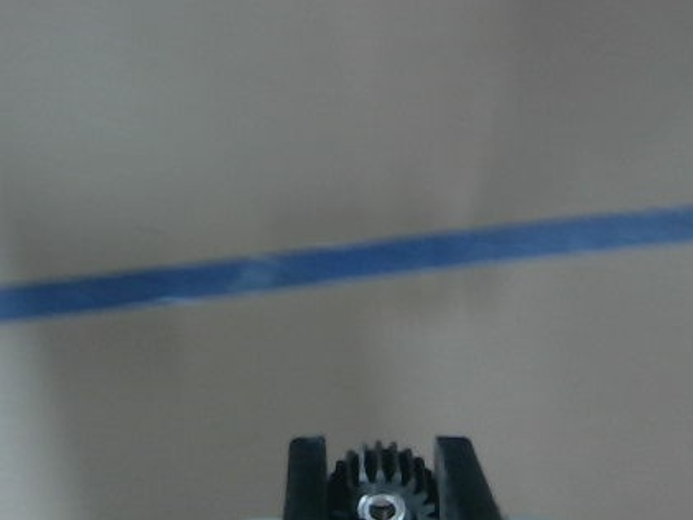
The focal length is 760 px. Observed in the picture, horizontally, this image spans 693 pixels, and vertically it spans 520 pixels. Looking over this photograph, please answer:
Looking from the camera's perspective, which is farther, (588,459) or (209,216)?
(588,459)

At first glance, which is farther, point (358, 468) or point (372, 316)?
point (372, 316)

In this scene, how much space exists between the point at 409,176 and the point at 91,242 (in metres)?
0.088

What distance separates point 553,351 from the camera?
0.739ft

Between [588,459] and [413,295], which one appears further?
[588,459]

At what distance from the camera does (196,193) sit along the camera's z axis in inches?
8.00

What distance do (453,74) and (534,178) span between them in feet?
0.119

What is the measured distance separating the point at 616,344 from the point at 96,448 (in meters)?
0.155

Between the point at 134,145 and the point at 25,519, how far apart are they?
12.0cm

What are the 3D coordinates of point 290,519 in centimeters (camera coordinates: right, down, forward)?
(-0.9, 4.0, 12.2)

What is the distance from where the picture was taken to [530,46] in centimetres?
19.7

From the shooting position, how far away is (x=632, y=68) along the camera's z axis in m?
0.200

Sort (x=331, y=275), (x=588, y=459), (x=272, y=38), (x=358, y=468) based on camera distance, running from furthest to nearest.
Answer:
1. (x=588, y=459)
2. (x=331, y=275)
3. (x=272, y=38)
4. (x=358, y=468)

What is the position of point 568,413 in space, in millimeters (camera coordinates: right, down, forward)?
(66, 45, 232)

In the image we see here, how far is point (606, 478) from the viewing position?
0.241 metres

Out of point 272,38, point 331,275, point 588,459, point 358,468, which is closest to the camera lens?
point 358,468

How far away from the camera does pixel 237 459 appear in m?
0.230

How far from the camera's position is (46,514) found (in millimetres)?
232

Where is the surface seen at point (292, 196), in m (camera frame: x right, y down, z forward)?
(-0.015, -0.017, 0.205)

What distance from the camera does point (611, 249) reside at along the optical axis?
0.216 m

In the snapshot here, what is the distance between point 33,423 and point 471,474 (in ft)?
0.465

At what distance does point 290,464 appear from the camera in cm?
14.0

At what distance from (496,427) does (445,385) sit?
0.069 ft
